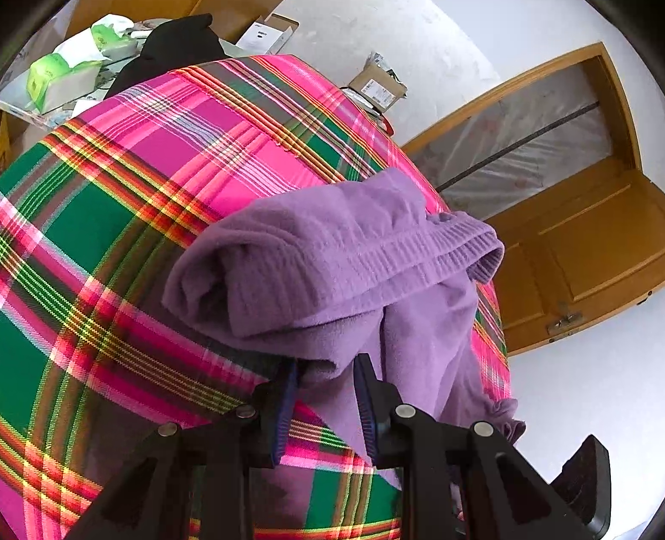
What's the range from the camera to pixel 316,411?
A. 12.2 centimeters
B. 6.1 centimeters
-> A
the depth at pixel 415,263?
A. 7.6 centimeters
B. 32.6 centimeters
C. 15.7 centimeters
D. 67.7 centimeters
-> C
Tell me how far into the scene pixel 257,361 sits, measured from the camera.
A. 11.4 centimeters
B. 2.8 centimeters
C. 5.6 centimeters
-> A
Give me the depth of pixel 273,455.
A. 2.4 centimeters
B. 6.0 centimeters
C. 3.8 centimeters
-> B
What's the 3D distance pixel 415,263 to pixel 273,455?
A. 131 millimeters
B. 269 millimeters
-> A
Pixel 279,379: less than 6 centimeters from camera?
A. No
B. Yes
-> A
